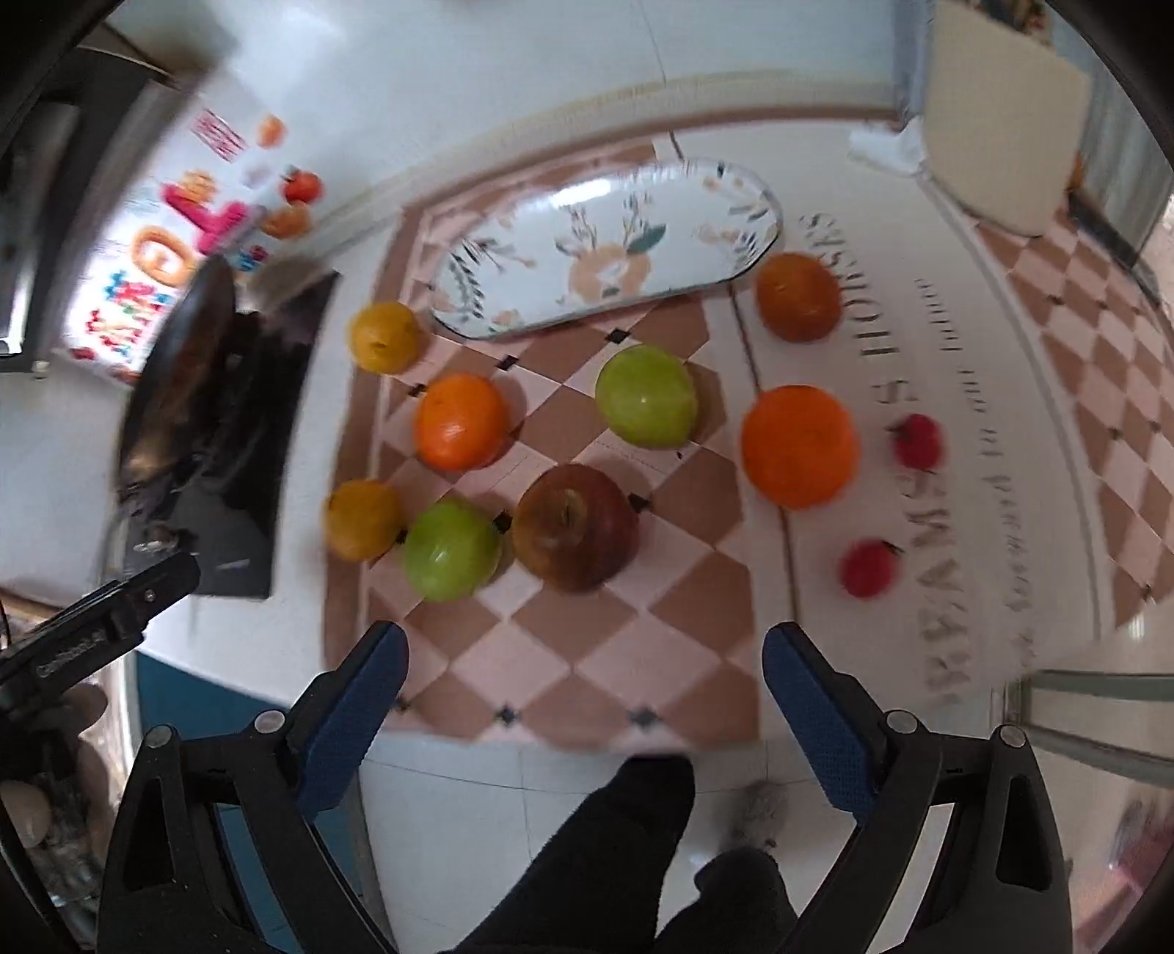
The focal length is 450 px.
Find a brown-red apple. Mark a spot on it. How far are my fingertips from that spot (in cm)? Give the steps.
Where the fingertips would meet: pixel (586, 623), depth ≈ 12.9 cm
Brown-red apple: pixel (574, 528), depth ≈ 21.5 cm
Forward = object depth − fingertip depth = 21.5 − 12.9 = 8.6 cm
Right of the fingertips ≈ -0.5 cm
Down from the fingertips ≈ -2.3 cm
Straight-line distance = √(forward² + right² + down²) = √(8.6² + (-0.5)² + (-2.3)²) = 8.9 cm
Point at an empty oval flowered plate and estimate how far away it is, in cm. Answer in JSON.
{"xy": [609, 249], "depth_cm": 31.5}
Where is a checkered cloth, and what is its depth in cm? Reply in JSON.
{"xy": [660, 645], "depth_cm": 23.2}
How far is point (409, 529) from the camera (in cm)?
30.9
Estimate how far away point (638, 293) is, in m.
0.287
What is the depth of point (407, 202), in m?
0.453
